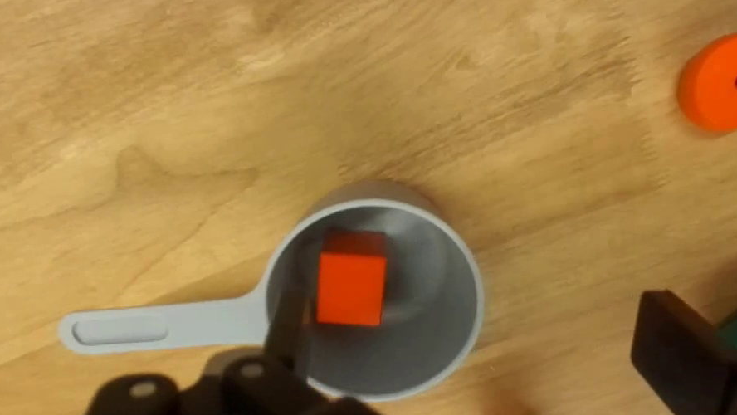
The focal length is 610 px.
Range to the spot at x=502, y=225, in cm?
roughly 28.5 centimeters
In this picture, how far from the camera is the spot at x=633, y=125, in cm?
roughly 27.2 centimeters
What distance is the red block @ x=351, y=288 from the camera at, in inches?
roughly 10.0 inches
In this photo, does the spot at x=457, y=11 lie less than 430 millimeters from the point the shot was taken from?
yes
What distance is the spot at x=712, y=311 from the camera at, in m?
roughly 0.296 meters
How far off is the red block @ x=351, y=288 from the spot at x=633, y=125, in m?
roughly 0.143 meters
